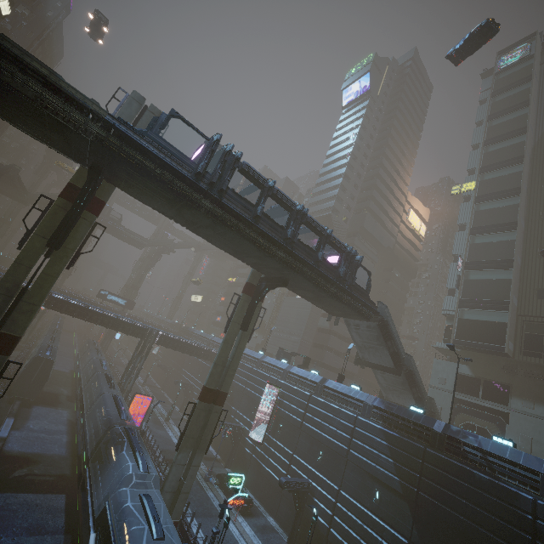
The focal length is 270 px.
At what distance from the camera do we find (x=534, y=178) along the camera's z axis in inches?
1630

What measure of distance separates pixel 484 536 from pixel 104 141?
3023cm

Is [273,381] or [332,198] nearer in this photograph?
[273,381]

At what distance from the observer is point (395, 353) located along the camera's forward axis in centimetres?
2680

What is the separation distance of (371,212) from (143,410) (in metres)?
57.0

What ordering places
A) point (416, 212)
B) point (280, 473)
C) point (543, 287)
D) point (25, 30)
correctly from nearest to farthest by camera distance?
point (280, 473)
point (543, 287)
point (25, 30)
point (416, 212)

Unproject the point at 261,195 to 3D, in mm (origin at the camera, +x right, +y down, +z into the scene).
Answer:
(-696, -4982, 17812)

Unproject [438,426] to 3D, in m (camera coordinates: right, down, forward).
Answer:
(12.77, 11.86, 20.91)

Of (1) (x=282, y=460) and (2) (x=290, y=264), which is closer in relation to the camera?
(2) (x=290, y=264)

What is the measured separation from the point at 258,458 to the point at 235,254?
81.4 ft

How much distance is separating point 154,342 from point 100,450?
18371 mm

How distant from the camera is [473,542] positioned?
16.5 m

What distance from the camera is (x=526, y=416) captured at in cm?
3066

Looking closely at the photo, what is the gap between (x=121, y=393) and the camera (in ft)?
119

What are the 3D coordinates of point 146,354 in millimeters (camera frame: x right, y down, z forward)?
(-17573, 11497, 38125)

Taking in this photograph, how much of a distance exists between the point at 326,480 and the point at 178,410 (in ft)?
108

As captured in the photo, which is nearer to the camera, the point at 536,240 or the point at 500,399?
the point at 500,399

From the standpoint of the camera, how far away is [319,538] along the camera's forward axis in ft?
75.0

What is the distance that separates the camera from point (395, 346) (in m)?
26.3

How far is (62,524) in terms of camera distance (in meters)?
18.6

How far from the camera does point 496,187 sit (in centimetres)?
4241

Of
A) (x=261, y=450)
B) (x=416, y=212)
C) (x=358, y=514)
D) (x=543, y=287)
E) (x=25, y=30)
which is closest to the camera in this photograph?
(x=358, y=514)

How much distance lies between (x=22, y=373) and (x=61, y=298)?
9492mm
